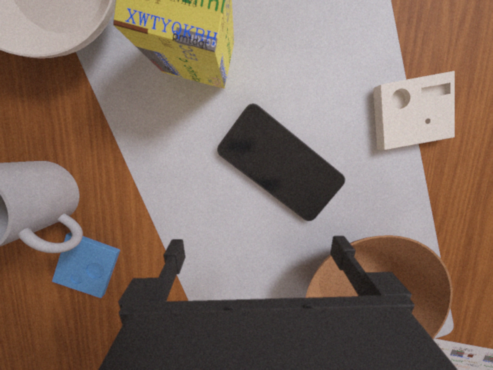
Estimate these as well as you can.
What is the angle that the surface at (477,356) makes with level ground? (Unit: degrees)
0
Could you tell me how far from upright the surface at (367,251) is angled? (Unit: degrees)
90
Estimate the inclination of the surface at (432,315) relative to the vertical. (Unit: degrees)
31
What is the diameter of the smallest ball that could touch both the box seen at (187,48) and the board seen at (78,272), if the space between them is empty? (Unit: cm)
23.1
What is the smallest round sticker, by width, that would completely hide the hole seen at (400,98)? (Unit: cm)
2.3
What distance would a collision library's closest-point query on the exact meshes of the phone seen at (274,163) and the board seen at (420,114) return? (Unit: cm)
5.4
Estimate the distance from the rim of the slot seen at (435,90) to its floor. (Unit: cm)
0.6
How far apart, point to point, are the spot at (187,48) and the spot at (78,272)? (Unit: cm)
30.5
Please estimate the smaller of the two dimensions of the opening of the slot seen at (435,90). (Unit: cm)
1.3
